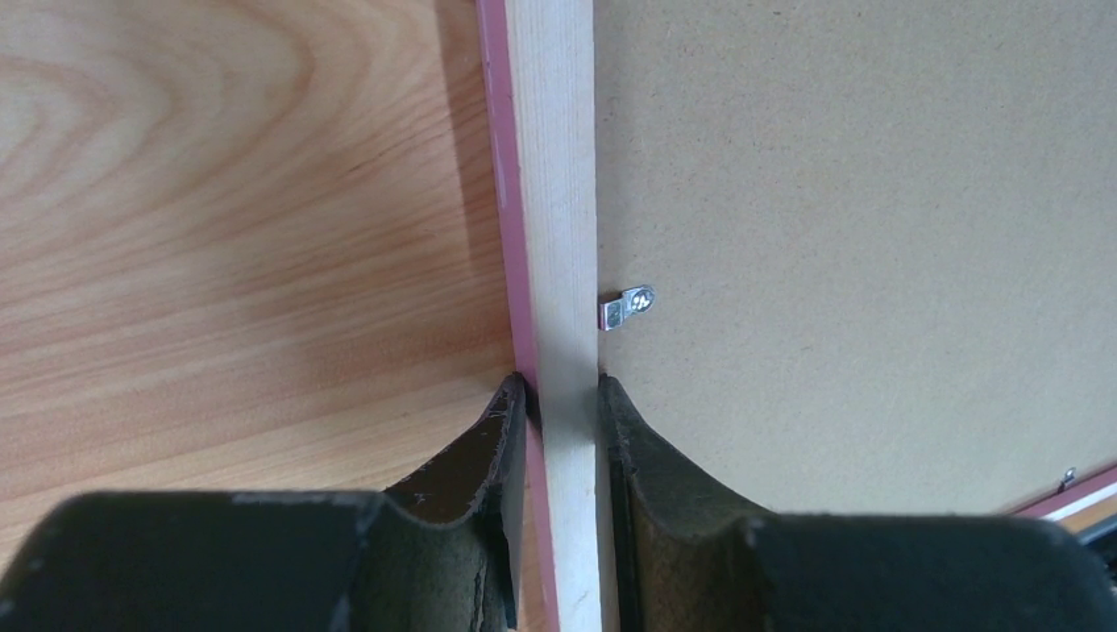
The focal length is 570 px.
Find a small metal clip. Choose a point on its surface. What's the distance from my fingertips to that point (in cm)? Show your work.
Where the fingertips would meet: pixel (563, 388), depth ≈ 14.9 cm
Small metal clip: pixel (638, 296), depth ≈ 14.6 cm
Forward = object depth - fingertip depth = 14.6 - 14.9 = -0.3 cm
Right of the fingertips ≈ 1.9 cm
Down from the fingertips ≈ -2.4 cm
Distance = √(forward² + right² + down²) = √((-0.3)² + 1.9² + (-2.4)²) = 3.1 cm
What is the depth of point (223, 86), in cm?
9.6
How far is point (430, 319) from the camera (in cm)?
13.3
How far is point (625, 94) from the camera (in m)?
0.120
